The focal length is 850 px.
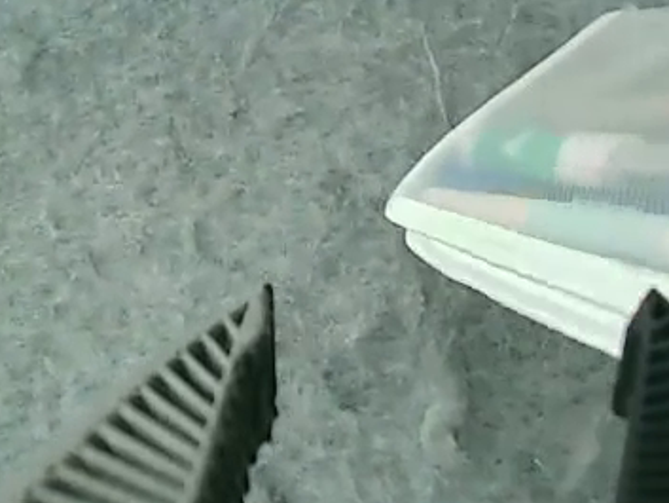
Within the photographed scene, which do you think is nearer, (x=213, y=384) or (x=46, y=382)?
(x=213, y=384)

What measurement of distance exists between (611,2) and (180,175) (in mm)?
181

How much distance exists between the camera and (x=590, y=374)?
0.286m

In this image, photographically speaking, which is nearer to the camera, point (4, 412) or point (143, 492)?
point (143, 492)

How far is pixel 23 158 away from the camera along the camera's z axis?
351 millimetres

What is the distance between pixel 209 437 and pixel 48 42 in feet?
1.003

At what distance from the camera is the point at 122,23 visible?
361 mm

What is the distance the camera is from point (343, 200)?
316mm

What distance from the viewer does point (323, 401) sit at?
0.300 m

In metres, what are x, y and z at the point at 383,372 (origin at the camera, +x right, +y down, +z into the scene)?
(0.017, 0.042, 0.298)

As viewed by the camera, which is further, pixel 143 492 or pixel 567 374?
pixel 567 374

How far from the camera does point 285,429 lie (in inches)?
11.80

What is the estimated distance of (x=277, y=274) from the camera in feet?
1.029

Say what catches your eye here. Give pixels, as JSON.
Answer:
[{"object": "stationery", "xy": [613, 198]}]

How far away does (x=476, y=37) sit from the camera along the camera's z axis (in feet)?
1.082

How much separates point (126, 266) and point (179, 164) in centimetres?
4.5

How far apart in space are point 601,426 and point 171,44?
224 mm

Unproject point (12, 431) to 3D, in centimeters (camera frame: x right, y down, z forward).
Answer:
(-11.7, 6.5, 32.1)
